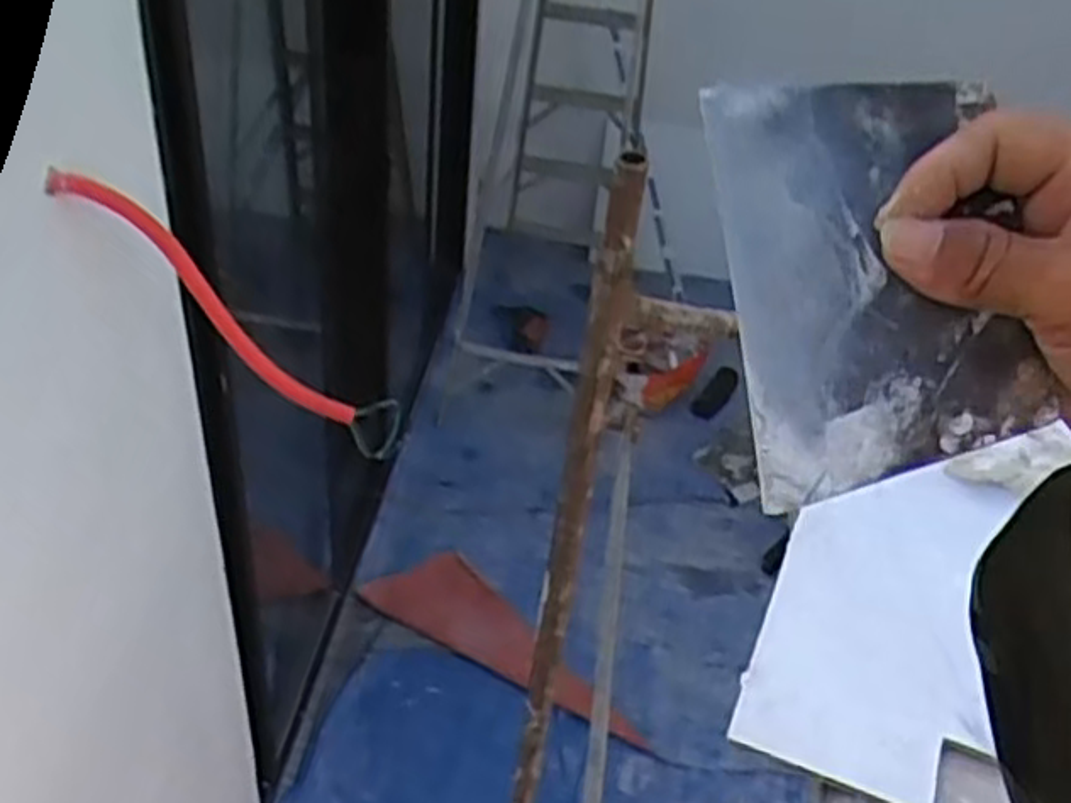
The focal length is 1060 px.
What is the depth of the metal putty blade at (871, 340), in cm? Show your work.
Edge pixels: (727, 87), (793, 515)
Real size ≈ 14.2 cm
Size in pixels = √((793 - 727)² + (515 - 87)²) = 433 px
Depth = focal length × real size / size in pixels = 1060 × 14.2 / 433 = 34.8 cm
